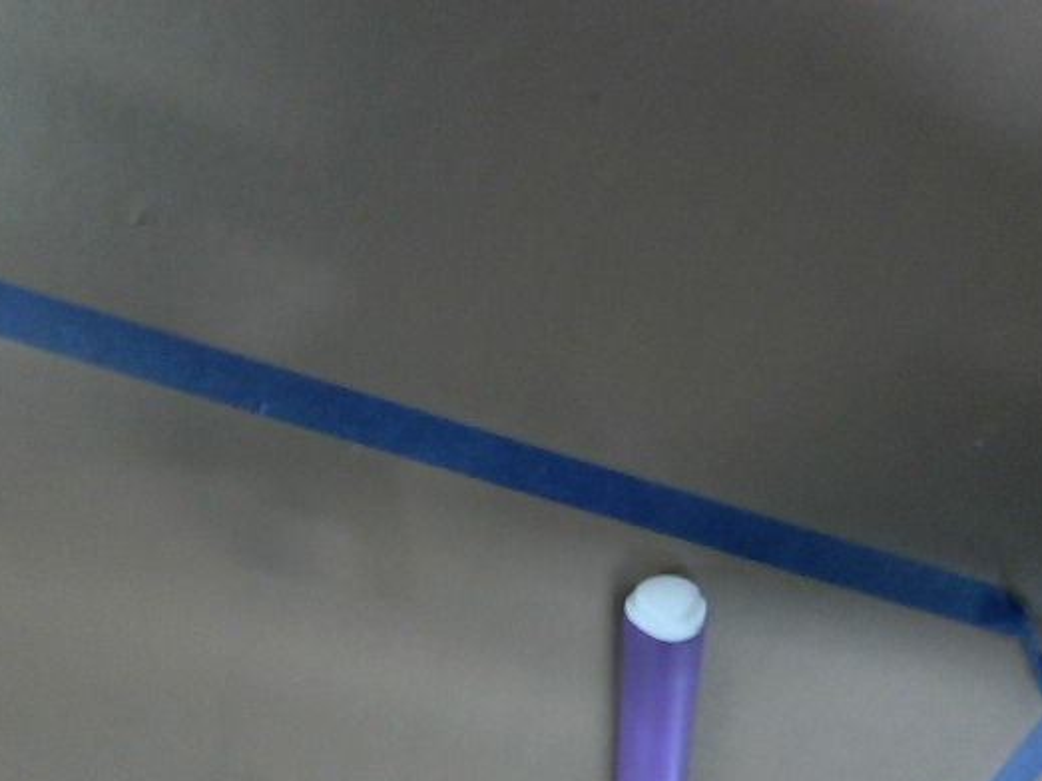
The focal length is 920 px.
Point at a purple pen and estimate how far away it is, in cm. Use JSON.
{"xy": [664, 626], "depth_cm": 17.3}
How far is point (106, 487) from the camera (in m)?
0.166
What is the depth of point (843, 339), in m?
0.154
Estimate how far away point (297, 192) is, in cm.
14.0
